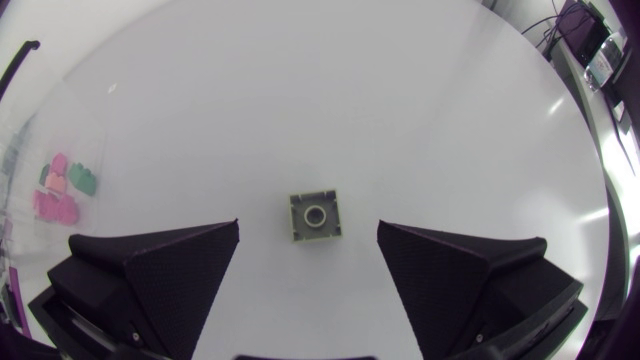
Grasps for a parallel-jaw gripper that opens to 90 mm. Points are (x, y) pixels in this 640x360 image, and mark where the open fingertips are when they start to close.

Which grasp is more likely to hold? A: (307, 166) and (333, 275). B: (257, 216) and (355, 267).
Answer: A

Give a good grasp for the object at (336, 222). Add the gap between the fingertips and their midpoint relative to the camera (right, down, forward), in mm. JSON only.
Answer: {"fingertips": [[276, 223], [354, 215]], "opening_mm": 54, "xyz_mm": [3, 35, 151]}

